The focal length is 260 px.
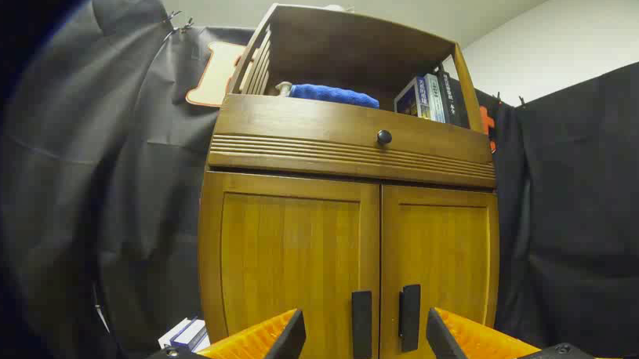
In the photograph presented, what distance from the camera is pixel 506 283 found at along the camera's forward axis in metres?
0.81

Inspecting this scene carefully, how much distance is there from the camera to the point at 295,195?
0.36 meters

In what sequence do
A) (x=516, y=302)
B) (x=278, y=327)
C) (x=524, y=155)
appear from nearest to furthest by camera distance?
(x=278, y=327)
(x=516, y=302)
(x=524, y=155)

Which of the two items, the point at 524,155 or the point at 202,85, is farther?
the point at 524,155

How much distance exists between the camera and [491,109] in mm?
1025

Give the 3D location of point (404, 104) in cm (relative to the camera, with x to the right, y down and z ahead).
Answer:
(25.1, -26.5, 70.3)

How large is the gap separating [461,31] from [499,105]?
4.011 ft

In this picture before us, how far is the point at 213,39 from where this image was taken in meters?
0.77

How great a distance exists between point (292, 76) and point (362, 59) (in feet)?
0.83

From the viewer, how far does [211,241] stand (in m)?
0.32

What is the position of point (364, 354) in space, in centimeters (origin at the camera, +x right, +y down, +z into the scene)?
(5.3, 29.2, 28.0)

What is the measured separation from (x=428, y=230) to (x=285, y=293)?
259 millimetres

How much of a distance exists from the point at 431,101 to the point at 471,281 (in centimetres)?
51.8

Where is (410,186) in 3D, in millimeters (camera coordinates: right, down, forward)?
(155, 12, 408)

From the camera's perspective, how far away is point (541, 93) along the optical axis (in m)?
1.03

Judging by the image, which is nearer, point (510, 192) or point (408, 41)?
point (408, 41)

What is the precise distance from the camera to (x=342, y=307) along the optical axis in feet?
1.07

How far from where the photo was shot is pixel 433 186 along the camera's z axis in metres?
0.42

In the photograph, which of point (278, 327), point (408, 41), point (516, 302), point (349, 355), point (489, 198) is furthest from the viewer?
point (516, 302)

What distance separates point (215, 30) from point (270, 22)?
0.40 meters

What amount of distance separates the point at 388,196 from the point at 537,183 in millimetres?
1058

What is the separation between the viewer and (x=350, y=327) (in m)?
0.32
